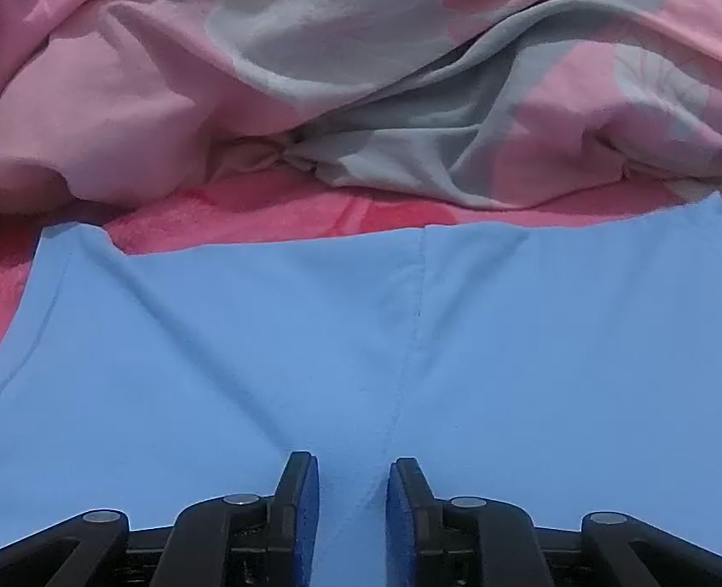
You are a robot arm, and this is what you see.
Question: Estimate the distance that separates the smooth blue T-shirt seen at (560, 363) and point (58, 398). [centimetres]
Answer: 16.2 centimetres

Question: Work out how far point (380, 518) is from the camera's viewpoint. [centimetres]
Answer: 15.0 centimetres

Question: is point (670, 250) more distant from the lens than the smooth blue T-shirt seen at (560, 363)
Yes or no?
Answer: Yes

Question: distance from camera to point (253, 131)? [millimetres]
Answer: 299 millimetres

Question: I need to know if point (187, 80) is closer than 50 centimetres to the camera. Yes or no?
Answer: Yes

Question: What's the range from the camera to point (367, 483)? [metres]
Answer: 0.160 metres

